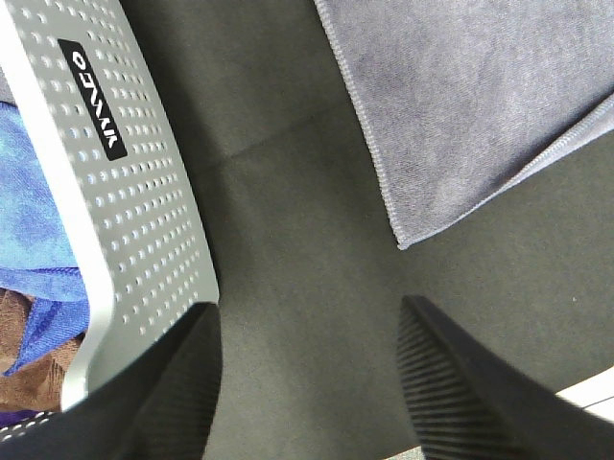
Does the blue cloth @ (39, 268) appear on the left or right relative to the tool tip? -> Left
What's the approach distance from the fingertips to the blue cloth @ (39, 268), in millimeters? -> 175 millimeters
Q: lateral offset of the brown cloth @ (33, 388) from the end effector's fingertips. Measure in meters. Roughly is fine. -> Left: 0.16 meters
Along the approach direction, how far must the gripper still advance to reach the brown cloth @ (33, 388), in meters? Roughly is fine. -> 0.14 meters
